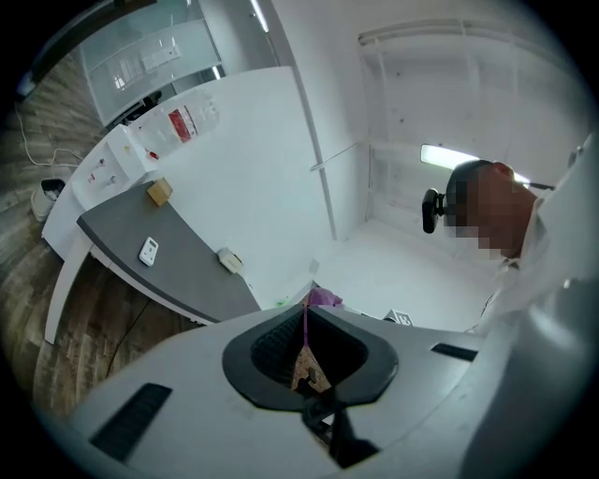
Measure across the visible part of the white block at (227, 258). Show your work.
True size ≈ 25.6 cm
Opposite edges: (218, 250), (241, 270)
Size in the image = √((241 - 218)² + (270 - 250)²) = 30 px
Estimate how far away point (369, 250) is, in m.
2.19
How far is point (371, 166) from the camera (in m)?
1.97
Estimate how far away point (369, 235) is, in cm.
239.4
